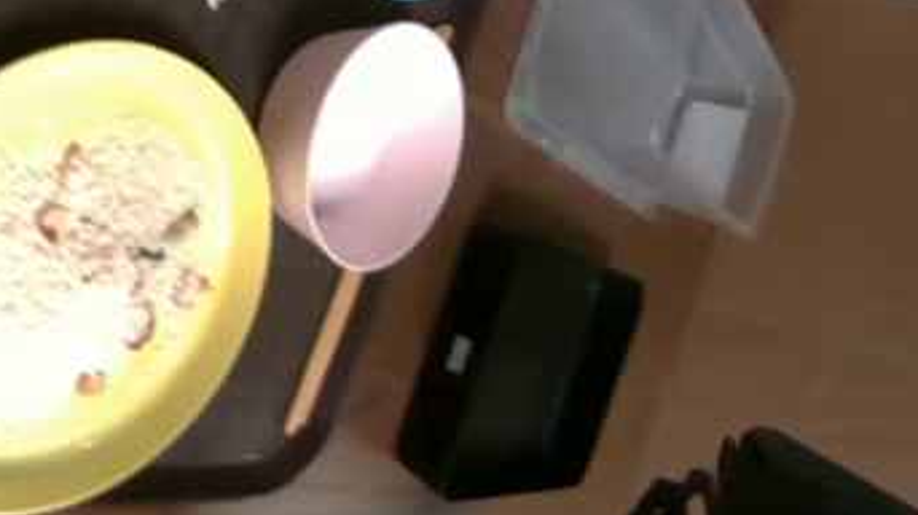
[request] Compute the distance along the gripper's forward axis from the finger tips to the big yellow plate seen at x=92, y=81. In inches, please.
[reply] Approx. 9.4in.
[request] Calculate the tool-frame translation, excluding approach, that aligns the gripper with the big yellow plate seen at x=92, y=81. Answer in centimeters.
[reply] Move 9.1cm to the left and 4.1cm down.
